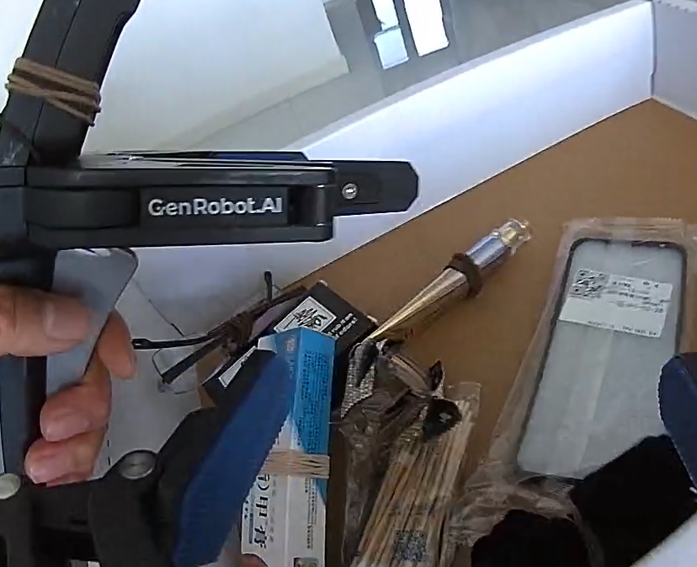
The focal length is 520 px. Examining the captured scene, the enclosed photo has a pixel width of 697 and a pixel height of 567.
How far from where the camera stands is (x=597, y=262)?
0.30 metres

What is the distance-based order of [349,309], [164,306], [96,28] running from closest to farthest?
1. [96,28]
2. [349,309]
3. [164,306]

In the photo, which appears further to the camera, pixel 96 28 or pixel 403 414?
pixel 403 414

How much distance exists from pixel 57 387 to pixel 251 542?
12.1cm

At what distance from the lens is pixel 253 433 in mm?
100

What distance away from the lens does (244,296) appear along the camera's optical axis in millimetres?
371

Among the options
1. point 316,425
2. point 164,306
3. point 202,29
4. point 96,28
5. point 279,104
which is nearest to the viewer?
point 96,28

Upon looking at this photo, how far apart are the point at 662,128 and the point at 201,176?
385mm

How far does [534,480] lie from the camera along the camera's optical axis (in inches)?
8.93

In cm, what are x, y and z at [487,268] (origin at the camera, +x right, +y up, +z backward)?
(8.7, 0.9, -31.7)

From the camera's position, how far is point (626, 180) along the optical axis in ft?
1.11

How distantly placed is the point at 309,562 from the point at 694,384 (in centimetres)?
19.2

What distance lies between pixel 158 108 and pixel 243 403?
79.61 inches

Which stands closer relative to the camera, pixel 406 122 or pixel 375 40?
pixel 406 122

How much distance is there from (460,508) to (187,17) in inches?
75.17

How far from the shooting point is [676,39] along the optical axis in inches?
12.70

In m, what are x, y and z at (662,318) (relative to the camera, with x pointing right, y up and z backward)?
(0.174, -0.024, -0.255)

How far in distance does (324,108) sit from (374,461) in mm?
1800

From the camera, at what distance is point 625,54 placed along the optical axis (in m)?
0.35

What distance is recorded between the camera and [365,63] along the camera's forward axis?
6.892 feet

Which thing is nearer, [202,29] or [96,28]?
[96,28]

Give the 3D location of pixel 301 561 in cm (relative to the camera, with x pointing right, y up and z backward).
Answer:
(-2.8, -12.6, -21.4)

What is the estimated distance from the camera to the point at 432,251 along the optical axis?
0.35 meters
